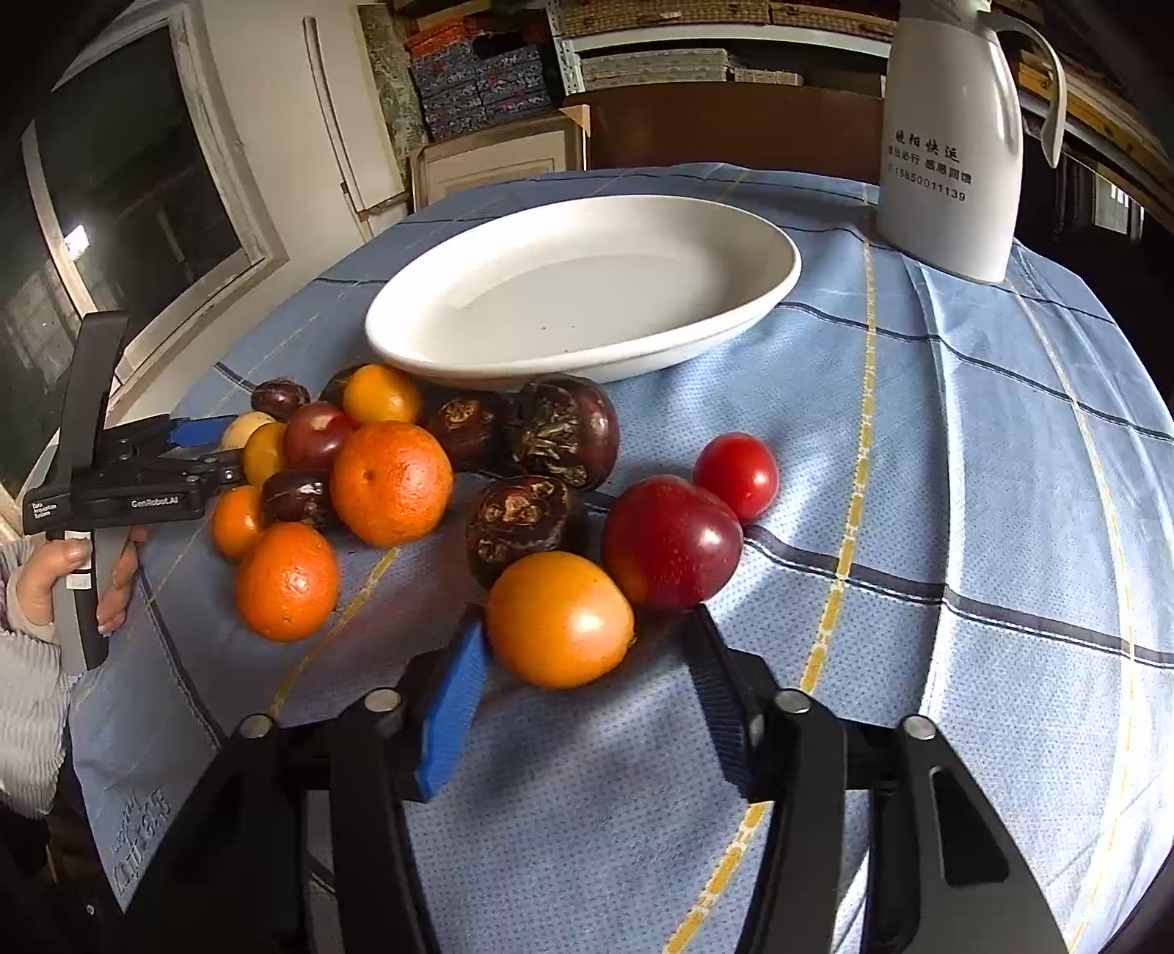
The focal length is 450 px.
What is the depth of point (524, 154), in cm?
99.5
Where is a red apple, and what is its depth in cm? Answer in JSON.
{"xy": [670, 538], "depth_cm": 11.3}
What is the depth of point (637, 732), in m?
0.111
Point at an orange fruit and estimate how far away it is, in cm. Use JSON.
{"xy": [560, 624], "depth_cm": 10.5}
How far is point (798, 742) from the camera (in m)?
0.062
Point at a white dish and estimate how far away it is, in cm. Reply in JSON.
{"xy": [601, 289], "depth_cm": 25.8}
